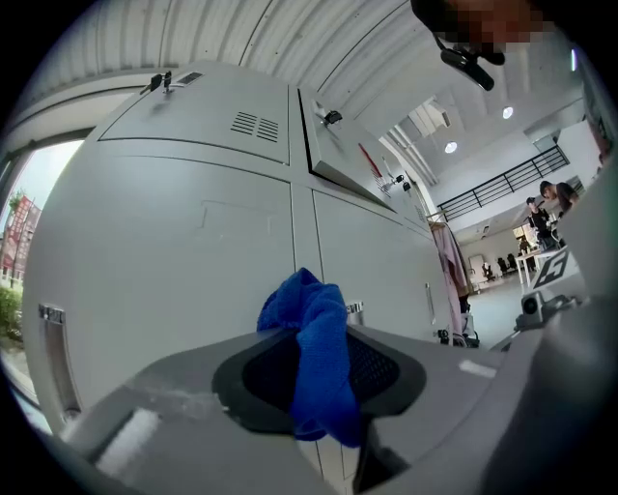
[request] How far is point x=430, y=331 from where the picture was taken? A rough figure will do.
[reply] 10 in.
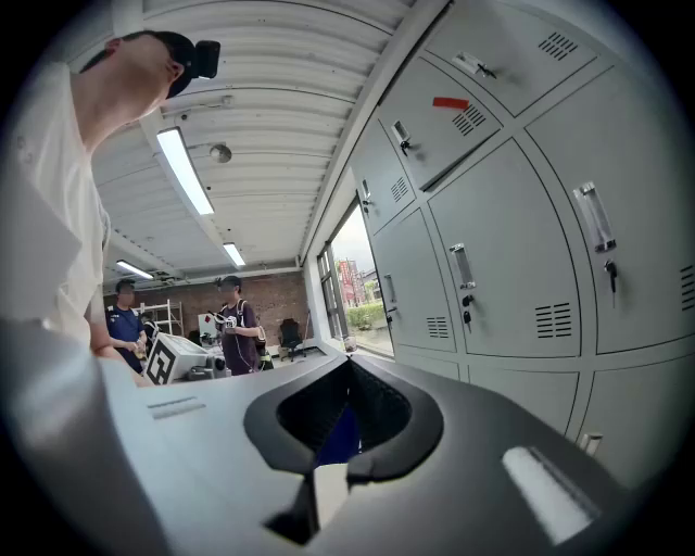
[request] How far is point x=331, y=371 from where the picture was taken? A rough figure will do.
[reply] 3 in.
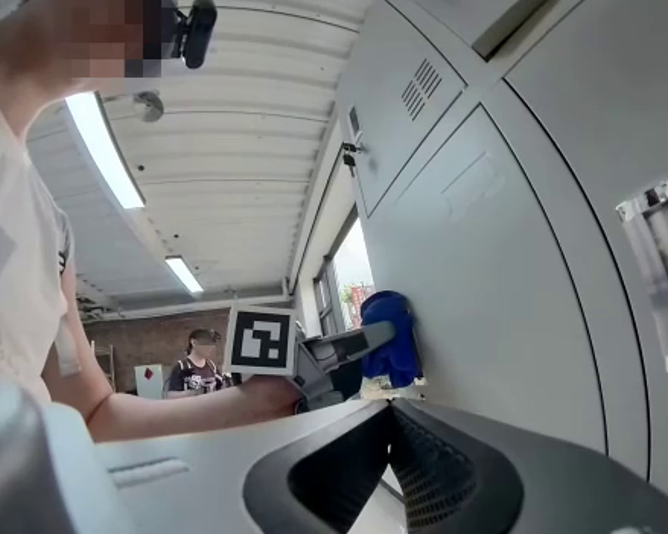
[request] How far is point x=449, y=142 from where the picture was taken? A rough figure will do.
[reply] 8 in.
